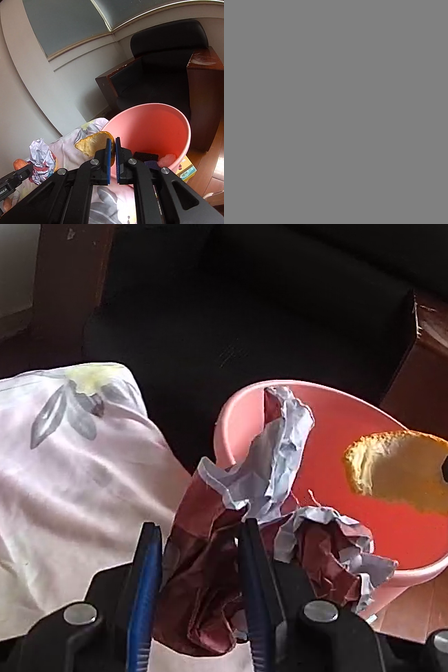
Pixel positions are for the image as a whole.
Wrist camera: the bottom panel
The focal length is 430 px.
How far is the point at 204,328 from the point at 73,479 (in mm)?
593

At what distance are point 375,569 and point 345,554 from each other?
0.01 m

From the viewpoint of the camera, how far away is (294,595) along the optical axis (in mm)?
86

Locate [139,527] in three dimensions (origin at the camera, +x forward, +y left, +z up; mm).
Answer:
(261, 53, -50)

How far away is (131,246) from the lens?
75.1cm

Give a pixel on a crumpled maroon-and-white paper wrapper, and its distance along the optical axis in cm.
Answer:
(261, 511), 13.2 cm

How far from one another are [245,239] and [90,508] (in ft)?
3.15

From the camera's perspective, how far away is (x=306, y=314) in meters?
1.02

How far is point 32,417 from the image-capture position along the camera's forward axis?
0.30m

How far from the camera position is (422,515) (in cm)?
36.6

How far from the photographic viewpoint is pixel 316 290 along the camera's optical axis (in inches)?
39.18

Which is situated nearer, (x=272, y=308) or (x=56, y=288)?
(x=56, y=288)

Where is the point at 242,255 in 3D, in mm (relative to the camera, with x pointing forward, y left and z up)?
(1027, -54, 499)

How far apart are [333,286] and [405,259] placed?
0.21m

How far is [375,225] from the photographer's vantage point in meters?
0.94

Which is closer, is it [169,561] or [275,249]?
[169,561]

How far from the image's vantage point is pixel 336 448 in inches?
16.92
